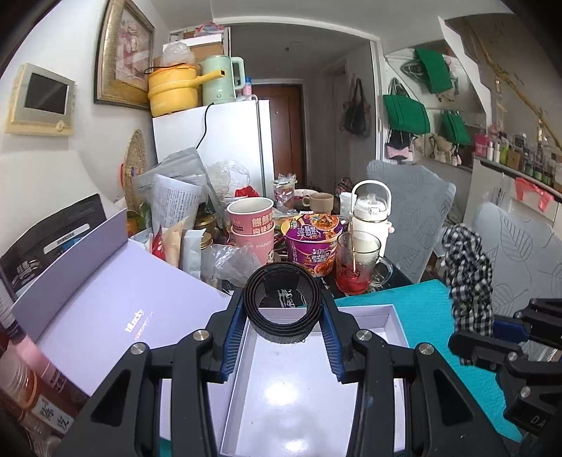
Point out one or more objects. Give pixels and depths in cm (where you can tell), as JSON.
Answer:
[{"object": "coiled black belt", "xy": [283, 304]}, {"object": "open white box", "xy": [393, 316], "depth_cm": 27.8}]

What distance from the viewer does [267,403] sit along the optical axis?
0.724 ft

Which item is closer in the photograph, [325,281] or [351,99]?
[325,281]

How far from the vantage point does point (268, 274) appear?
11.5cm

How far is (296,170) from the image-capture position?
152.24 inches

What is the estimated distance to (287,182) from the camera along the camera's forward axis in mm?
716

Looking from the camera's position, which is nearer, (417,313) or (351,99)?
(417,313)

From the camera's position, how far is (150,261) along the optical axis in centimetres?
27.1

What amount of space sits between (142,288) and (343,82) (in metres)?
2.957

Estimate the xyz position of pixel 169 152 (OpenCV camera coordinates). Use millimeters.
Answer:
(-468, -362, 776)

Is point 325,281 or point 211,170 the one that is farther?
point 211,170

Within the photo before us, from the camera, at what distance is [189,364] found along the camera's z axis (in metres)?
0.061

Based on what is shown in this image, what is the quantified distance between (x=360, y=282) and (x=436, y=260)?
4.517ft

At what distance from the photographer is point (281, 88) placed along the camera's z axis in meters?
3.134

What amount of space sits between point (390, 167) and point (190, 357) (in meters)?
0.924

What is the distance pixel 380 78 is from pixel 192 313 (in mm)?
2046

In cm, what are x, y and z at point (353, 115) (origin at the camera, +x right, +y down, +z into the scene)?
(73.2, -120.6, 180.3)

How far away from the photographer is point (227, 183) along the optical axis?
0.610 meters
